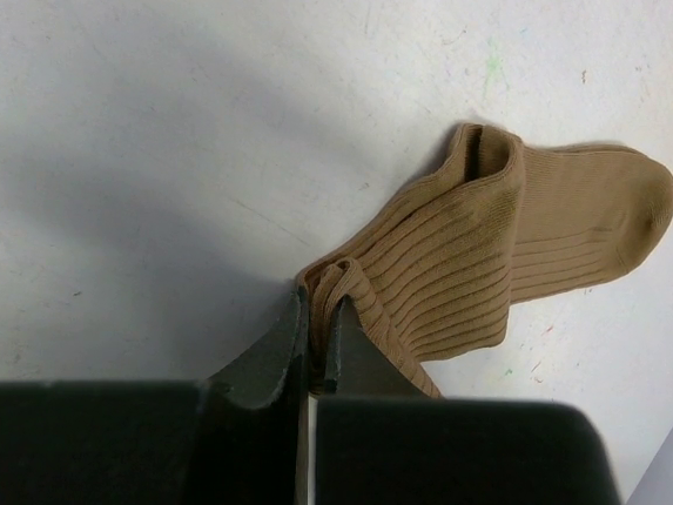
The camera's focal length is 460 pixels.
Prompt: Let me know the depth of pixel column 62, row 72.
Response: around 9.8 cm

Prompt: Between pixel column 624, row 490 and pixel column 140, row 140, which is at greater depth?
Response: pixel column 624, row 490

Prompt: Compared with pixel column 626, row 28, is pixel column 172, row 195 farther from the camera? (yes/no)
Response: no

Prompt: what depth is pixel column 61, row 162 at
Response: around 10.4 cm

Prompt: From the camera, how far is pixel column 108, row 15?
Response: around 9.8 cm

